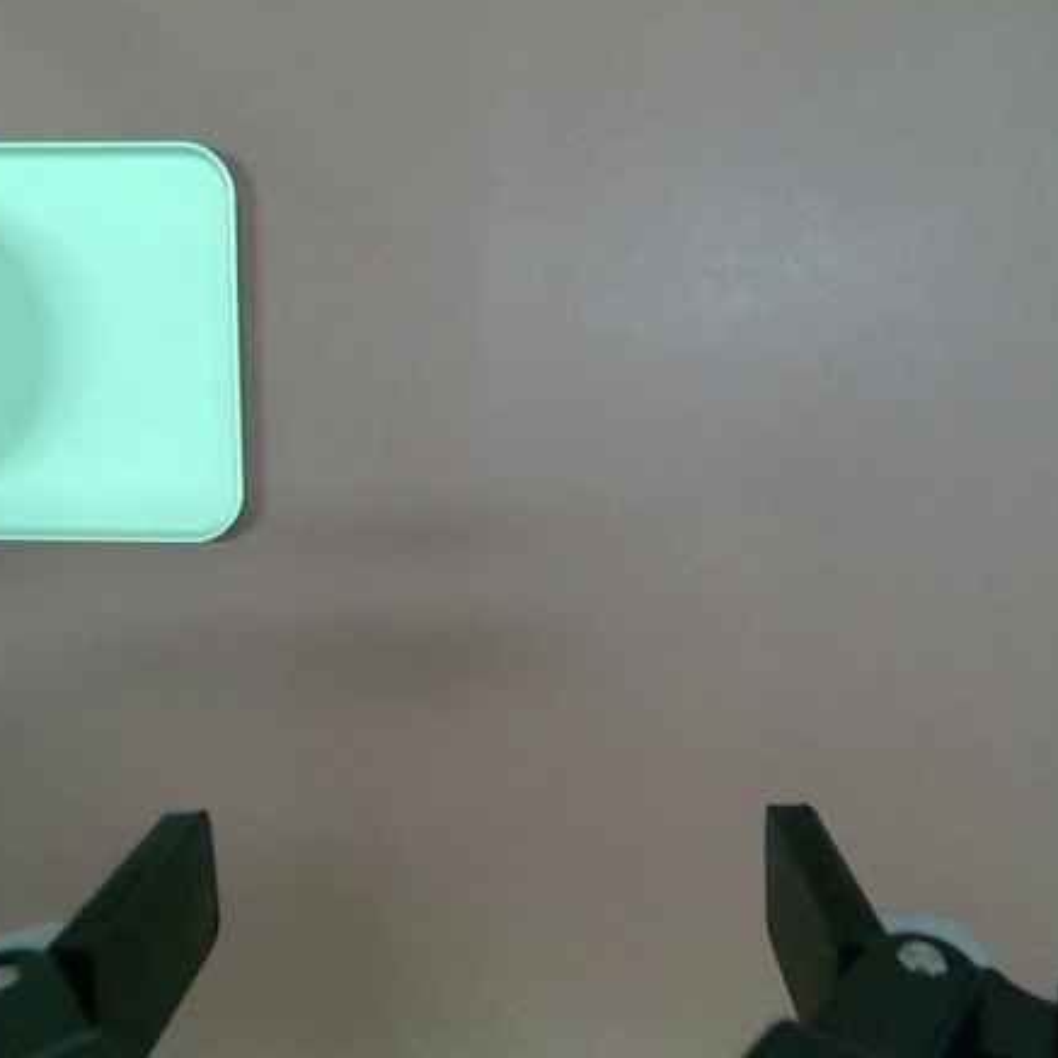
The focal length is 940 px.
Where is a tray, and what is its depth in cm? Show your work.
Pixel: (59, 272)
Edge pixels: (8, 144), (8, 538)
Size in the image = 538 − 144 = 394 px
True size ≈ 26.7 cm
Depth = focal length × true size / size in the image = 940 × 26.7 / 394 = 63.7 cm
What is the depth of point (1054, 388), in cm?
61.6
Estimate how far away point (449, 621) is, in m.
0.65
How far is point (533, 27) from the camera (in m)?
0.60
